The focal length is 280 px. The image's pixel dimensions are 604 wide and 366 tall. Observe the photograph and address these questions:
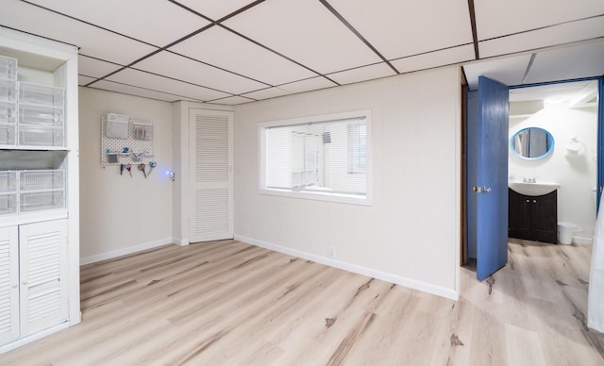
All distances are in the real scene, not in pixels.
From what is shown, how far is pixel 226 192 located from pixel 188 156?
82 cm

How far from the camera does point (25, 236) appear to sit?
6.64ft

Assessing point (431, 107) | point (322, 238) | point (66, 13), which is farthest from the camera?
point (322, 238)

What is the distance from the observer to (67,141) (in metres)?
2.19

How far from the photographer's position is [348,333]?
7.14ft

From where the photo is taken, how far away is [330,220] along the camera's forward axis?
356 centimetres

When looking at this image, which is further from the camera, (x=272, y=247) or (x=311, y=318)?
(x=272, y=247)

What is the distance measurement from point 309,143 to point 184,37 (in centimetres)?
324

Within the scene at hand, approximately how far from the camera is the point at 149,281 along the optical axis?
307cm

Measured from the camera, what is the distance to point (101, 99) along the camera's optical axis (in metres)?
3.65

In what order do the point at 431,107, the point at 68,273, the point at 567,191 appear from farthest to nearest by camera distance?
the point at 567,191 > the point at 431,107 > the point at 68,273

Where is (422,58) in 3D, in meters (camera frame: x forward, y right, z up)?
(2.45, 1.03, 1.07)

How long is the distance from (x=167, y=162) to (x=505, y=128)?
4.60m

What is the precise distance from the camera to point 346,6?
164 centimetres

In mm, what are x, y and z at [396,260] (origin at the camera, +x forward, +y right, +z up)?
(3039, 1012, -831)

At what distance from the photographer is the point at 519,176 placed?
5.00 metres

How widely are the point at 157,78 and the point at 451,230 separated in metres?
3.41

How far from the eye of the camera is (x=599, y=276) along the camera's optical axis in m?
2.09

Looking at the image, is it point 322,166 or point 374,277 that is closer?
point 374,277

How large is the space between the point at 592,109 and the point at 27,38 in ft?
22.4

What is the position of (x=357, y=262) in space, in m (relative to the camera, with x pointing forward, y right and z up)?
(3.34, 0.65, -0.93)

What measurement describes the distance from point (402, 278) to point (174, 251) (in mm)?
3079

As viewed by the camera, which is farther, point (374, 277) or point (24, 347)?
point (374, 277)
